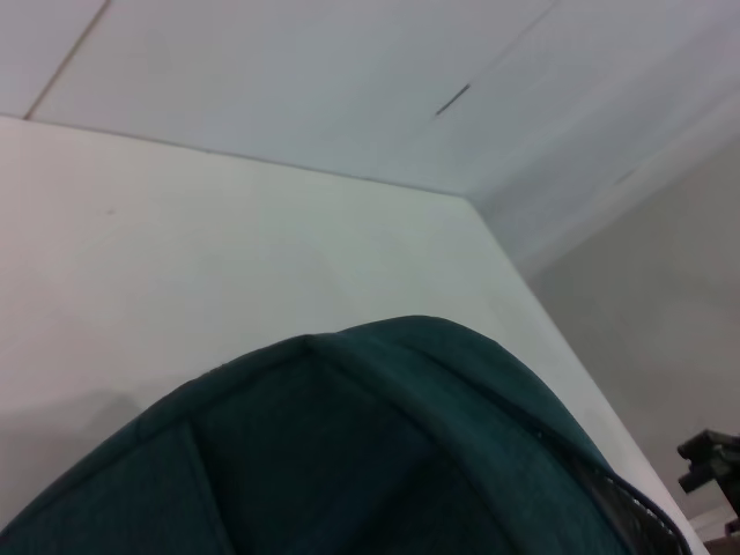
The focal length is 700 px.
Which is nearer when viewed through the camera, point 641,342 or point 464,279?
point 464,279

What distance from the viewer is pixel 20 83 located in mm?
406

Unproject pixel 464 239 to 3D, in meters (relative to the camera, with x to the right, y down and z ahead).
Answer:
(0.127, -0.051, 0.883)

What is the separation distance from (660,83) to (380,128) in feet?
1.542

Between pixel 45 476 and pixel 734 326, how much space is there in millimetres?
1491

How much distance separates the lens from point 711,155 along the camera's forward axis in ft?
4.819

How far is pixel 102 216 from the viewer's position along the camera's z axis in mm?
433

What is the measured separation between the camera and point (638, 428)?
5.318 ft

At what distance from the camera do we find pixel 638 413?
5.301 feet

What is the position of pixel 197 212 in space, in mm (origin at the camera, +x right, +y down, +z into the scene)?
(-119, -49, 507)

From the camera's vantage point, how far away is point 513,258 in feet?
4.778

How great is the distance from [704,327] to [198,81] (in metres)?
1.359

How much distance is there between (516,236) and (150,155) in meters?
0.898

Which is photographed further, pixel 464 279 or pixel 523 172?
pixel 523 172

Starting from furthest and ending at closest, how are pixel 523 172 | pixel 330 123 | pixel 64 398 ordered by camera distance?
pixel 523 172, pixel 330 123, pixel 64 398

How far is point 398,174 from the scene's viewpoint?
0.784 m

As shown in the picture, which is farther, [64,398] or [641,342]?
[641,342]

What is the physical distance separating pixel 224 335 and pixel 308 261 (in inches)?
5.69

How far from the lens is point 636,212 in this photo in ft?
5.139

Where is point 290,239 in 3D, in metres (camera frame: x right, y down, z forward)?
(-0.059, -0.034, 0.579)

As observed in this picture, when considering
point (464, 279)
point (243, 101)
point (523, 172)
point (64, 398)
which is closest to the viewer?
point (64, 398)

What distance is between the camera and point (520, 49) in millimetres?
656

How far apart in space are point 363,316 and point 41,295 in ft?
0.929
